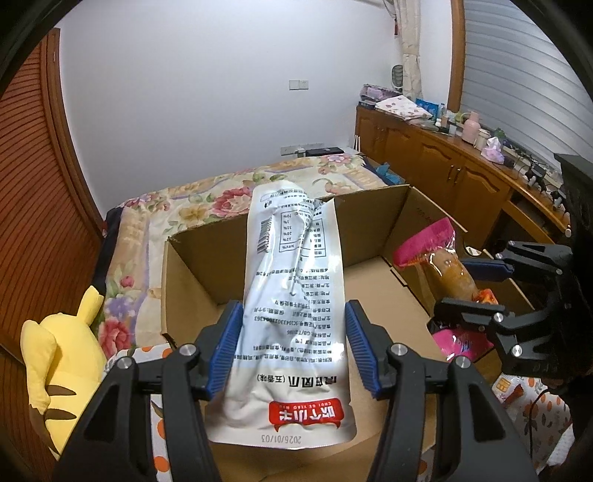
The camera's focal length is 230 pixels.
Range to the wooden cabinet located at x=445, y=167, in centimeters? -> About 118.2 cm.
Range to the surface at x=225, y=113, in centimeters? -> About 149.7 cm.
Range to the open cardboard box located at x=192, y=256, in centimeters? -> About 22.1 cm.
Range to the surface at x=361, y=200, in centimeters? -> About 26.1 cm.
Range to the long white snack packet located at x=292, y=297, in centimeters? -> About 11.3 cm.
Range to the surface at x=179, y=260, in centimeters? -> About 21.0 cm.
